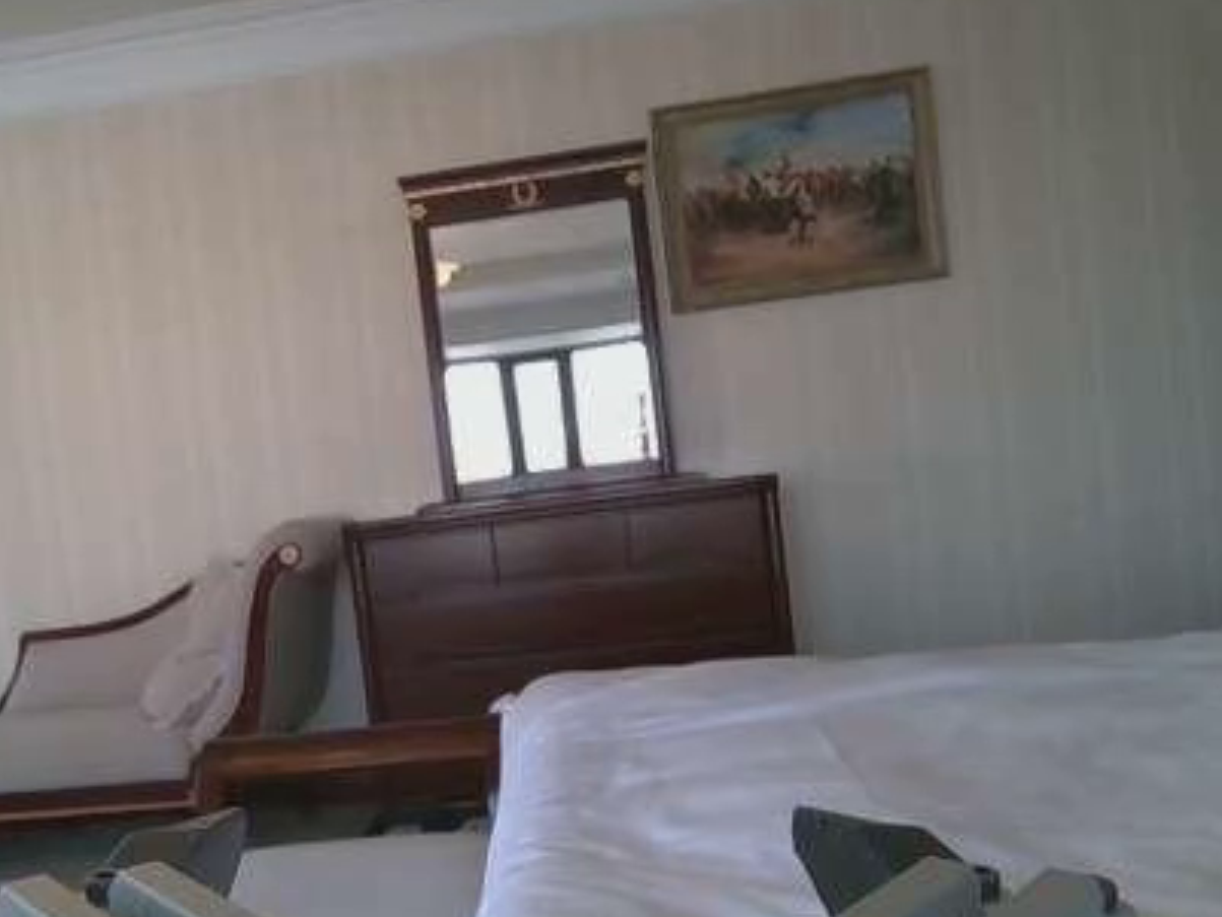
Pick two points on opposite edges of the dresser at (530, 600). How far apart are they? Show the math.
Physical size ≈ 114.3 cm
Opposite edges: (356, 624), (782, 566)
Size in pixels = sqrt((782 - 356)^2 + (624 - 566)^2) = 430 px
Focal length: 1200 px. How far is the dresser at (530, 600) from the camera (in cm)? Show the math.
Depth = focal length * physical size / size in pixels = 1200 * 114.3 / 430 = 319.0 cm
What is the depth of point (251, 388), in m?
3.756
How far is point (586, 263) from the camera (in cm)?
356.9
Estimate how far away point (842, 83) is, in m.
3.478
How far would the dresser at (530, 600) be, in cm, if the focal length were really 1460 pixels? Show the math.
Depth = focal length * physical size / size in pixels = 1460 * 114.3 / 430 = 388.1 cm
